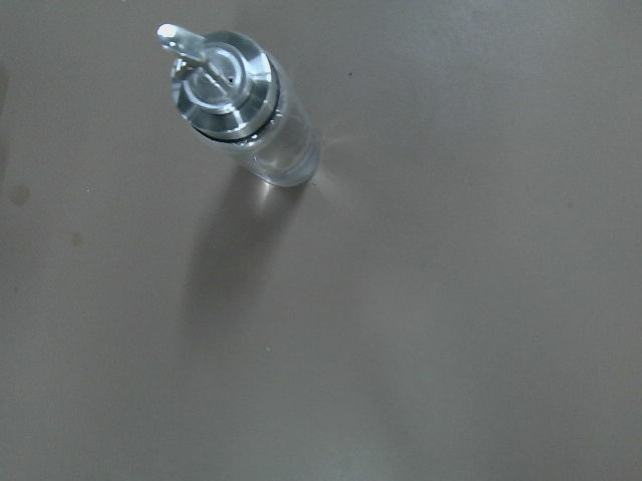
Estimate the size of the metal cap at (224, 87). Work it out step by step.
Real size ≈ 4.9 cm
Edge pixels: (212, 33), (237, 138)
Size in the image = √((237 - 212)² + (138 - 33)²) = 108 px
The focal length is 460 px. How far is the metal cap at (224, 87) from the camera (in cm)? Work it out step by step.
Depth = focal length · real size / size in the image = 460 · 4.9 / 108 = 20.9 cm
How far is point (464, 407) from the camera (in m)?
0.369
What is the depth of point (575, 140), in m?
0.362
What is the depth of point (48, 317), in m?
0.397
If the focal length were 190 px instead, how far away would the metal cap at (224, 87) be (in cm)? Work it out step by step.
Depth = focal length · real size / size in the image = 190 · 4.9 / 108 = 8.6 cm
